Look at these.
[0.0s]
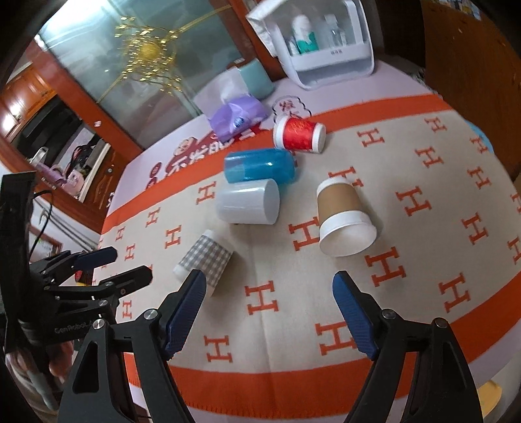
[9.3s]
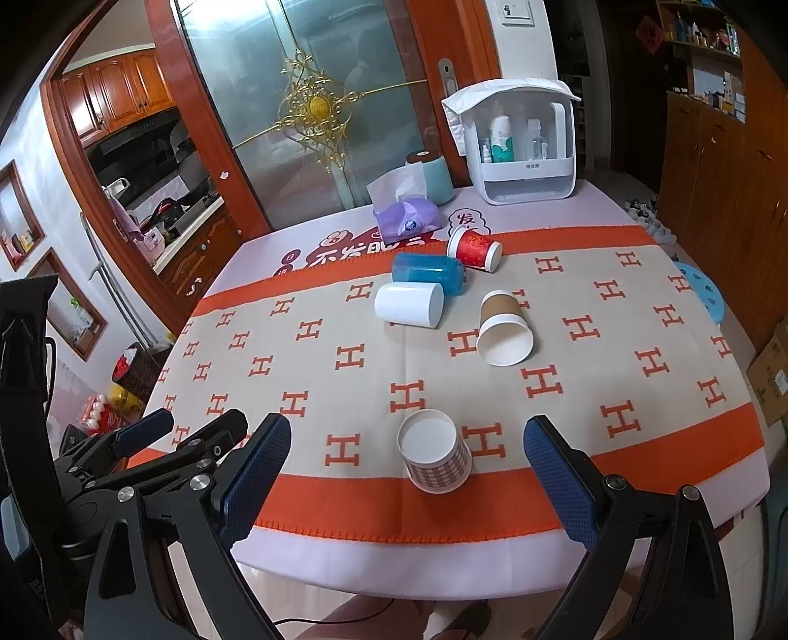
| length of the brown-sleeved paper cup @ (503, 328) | 10.4cm. |
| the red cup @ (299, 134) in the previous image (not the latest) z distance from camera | 32.9cm. |
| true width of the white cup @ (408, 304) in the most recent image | 6.7cm. |
